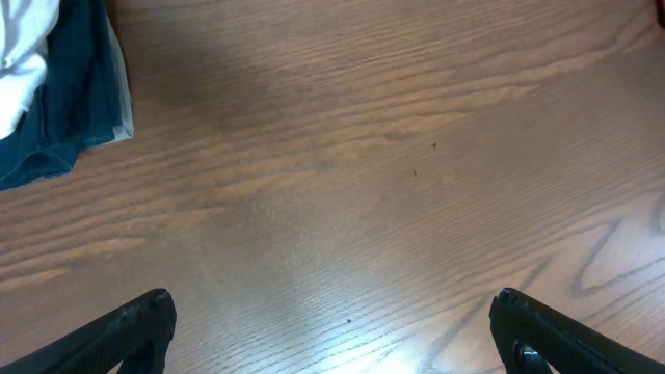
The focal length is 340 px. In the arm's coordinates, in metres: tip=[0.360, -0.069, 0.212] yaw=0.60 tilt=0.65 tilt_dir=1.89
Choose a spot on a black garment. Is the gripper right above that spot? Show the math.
Black garment: at (68, 123)
Spot straight below the gripper: (281, 262)
Gap right in the image ≈ -0.157 m
Gap up in the image ≈ 0.099 m
Image right, in the arm's axes = (cos(yaw), sin(yaw)) = (cos(0.60), sin(0.60)) = (0.825, 0.565)
Image up, in the arm's axes = (-sin(yaw), cos(yaw)) = (-0.565, 0.825)
Move = gap right * image right + gap up * image up = -0.157 * (0.825, 0.565) + 0.099 * (-0.565, 0.825) = (-0.185, -0.007) m
Target = tip + move = (0.360, -0.069) + (-0.185, -0.007) = (0.175, -0.076) m
Distance to move = sqrt((-0.185)^2 + (-0.007)^2) = 0.185 m
Lined up (within 0.02 m)? 0.185 >= 0.02, so no
